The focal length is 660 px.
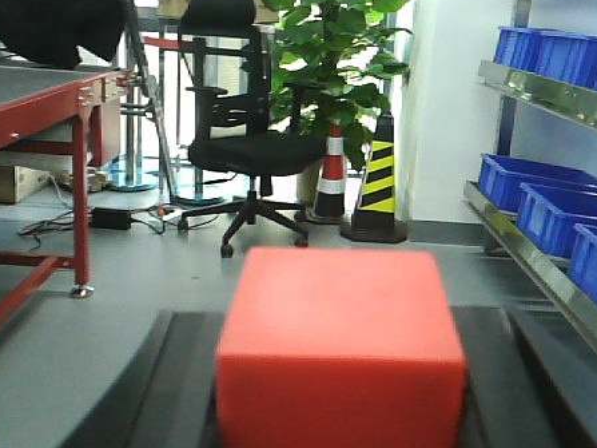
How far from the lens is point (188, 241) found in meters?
3.03

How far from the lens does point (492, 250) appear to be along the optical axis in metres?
3.02

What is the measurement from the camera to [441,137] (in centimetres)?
296.7

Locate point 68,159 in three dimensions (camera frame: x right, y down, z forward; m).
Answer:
(-0.796, -0.226, 2.333)

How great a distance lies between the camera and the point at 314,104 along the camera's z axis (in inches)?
134.22

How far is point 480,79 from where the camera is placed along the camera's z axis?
283.6 cm

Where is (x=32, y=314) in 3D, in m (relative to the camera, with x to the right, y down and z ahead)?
(-0.898, 0.304, 2.329)

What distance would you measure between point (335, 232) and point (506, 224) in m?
1.06

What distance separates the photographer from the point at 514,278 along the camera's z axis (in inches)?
109.40

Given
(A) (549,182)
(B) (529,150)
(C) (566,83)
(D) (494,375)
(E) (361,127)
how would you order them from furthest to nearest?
(E) (361,127) → (B) (529,150) → (A) (549,182) → (C) (566,83) → (D) (494,375)

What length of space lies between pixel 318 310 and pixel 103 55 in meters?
2.69

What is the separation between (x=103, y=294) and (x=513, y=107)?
72.21 inches

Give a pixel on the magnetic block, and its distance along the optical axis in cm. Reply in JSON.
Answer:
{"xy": [339, 368], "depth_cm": 8.4}

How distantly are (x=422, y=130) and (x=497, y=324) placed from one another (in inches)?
116.46

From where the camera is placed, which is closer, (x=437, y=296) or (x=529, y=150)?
(x=437, y=296)

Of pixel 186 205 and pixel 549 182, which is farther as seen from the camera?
pixel 186 205

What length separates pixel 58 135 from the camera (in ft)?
7.55

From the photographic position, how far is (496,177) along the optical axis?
2.57 meters
